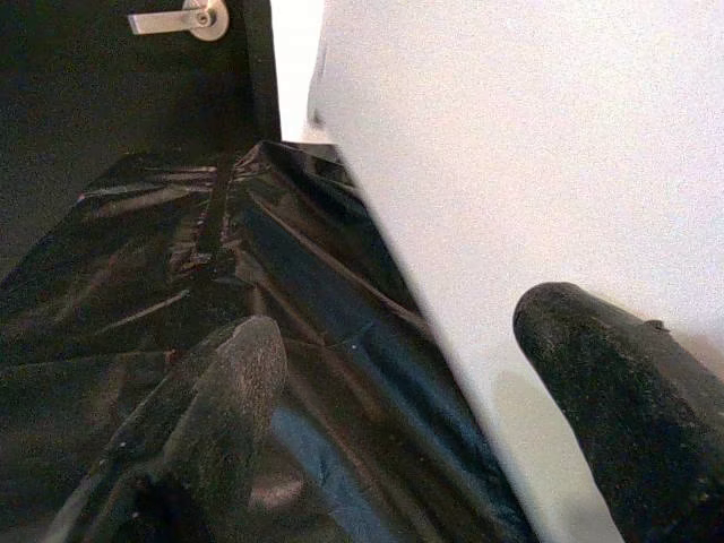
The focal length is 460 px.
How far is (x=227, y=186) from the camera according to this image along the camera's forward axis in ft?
1.508

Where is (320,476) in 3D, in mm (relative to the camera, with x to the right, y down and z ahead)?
(-20, 89, 198)

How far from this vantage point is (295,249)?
14.07 inches

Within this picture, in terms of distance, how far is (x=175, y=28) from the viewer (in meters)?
0.626

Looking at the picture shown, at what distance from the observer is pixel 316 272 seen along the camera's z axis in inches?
12.98

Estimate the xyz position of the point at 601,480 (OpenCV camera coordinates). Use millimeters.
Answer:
(39, 34, 76)

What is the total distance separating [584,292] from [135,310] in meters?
0.287

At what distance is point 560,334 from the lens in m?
0.088

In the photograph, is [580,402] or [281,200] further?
[281,200]

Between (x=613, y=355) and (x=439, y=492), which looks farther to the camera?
(x=439, y=492)

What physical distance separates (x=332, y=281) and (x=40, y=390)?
0.583 feet

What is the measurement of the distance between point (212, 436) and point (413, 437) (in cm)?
16.6

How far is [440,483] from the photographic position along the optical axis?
20.2cm

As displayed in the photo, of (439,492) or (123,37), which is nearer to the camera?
(439,492)

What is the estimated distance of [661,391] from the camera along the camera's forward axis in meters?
0.065

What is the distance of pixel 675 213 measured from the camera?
0.098m

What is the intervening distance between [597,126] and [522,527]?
15.7 cm

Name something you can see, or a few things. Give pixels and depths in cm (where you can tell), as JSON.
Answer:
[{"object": "white tabletop", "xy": [543, 170]}, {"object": "door handle", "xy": [182, 18], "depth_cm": 62.2}]
